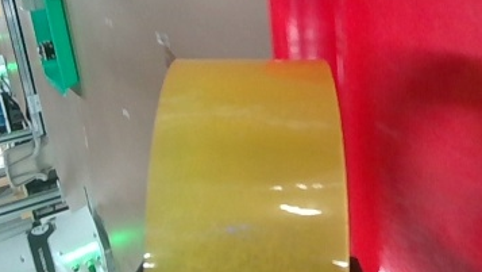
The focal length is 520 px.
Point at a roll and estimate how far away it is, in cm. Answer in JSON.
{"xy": [247, 195], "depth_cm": 12.8}
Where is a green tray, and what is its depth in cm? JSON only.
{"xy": [58, 50], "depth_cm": 97.0}
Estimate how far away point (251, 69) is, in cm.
15.8
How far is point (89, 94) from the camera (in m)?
0.930
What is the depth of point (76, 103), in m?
1.092
